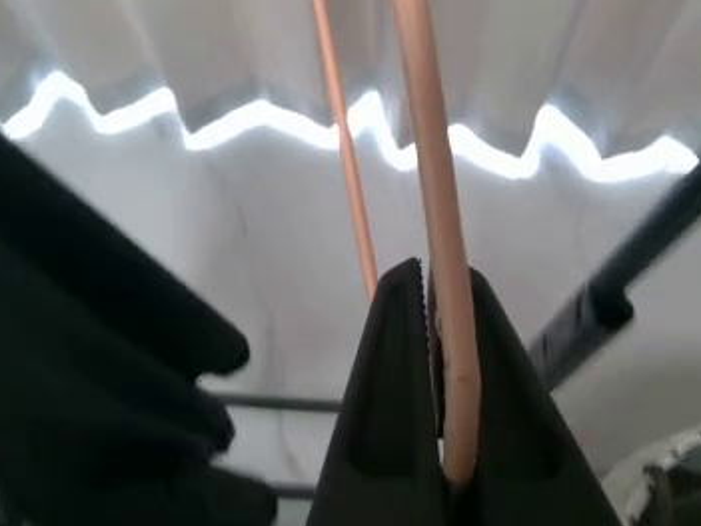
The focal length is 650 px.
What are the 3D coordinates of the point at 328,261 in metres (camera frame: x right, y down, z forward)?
(-0.040, -0.002, 1.227)

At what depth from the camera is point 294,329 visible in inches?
46.74

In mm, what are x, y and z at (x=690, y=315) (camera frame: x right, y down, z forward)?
(647, 99, 1194)

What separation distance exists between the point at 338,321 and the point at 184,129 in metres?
0.486

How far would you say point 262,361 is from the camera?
1158 mm

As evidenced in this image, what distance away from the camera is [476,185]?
4.037ft

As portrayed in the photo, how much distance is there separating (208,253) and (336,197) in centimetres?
26.5

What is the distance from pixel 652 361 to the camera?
1181 millimetres

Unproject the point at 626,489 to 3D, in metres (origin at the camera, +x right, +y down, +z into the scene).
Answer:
(0.284, 0.232, 0.639)

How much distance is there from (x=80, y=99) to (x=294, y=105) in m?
0.444

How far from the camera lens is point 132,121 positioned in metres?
1.310

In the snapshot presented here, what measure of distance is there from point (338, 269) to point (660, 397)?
25.40 inches

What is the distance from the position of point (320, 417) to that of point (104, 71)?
753mm

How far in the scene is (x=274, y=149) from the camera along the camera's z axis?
1283 mm

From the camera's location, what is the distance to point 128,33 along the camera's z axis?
111.5 centimetres

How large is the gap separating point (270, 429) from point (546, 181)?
2.266 ft

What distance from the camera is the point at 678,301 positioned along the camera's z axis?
3.928ft

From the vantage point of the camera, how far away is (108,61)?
47.28 inches
